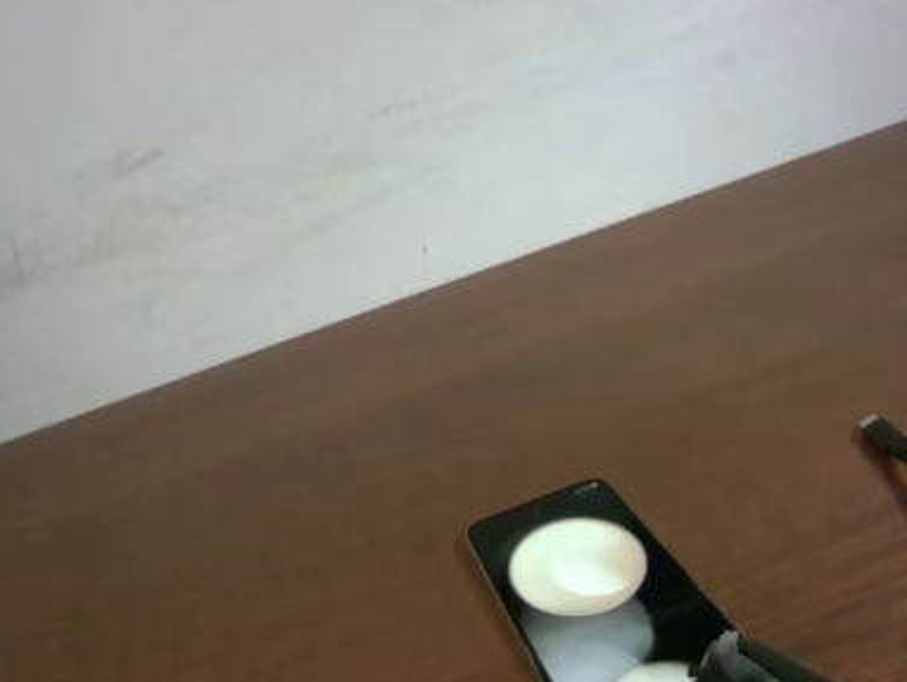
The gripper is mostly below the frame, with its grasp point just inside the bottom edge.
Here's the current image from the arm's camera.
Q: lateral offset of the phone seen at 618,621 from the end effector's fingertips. For the phone seen at 618,621: 10.1 cm right.
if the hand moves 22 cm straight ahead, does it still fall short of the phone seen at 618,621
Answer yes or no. No
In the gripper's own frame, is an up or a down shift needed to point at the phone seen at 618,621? You'd move down.
